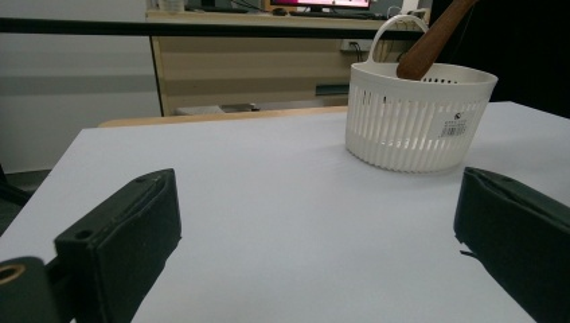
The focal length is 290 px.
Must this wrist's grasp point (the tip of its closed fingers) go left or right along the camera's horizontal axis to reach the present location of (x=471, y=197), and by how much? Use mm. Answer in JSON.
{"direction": "right", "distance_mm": 43}

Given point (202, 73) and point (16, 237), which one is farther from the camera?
point (202, 73)

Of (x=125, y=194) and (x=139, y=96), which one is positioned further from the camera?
(x=139, y=96)

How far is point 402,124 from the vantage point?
30.0cm

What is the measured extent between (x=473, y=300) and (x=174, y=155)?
1.018 feet

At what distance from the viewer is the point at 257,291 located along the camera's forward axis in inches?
7.15

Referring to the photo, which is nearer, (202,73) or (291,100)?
(202,73)

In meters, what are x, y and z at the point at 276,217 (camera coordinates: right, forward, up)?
(-0.008, 0.248, -0.047)

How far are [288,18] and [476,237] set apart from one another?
1486 millimetres

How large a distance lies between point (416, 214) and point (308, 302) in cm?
13.6

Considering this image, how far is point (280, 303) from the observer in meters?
0.175

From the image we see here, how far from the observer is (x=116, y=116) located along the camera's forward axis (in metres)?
1.309

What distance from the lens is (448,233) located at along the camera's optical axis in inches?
9.36

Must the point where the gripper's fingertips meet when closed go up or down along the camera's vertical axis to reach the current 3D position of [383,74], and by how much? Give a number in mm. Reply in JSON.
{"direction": "up", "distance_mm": 121}

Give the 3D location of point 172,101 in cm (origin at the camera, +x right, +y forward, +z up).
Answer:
(-54.1, 139.7, 28.7)

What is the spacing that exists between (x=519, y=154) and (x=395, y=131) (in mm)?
213

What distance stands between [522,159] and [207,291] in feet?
1.343

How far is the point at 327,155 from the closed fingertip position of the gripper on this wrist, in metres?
0.247

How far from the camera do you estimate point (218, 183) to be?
0.954 feet

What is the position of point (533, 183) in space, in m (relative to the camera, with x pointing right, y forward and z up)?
(0.271, 0.317, -0.024)

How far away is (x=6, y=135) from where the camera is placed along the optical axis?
3.871 feet

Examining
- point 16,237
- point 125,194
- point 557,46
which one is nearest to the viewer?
point 125,194

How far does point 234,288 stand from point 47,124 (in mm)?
1438

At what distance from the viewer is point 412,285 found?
19.0cm

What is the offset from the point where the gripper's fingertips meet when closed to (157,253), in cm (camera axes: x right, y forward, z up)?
(-4.3, -3.6, -1.7)

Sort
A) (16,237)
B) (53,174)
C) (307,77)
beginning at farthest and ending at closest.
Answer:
1. (307,77)
2. (53,174)
3. (16,237)

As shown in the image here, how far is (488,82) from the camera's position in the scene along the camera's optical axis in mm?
288
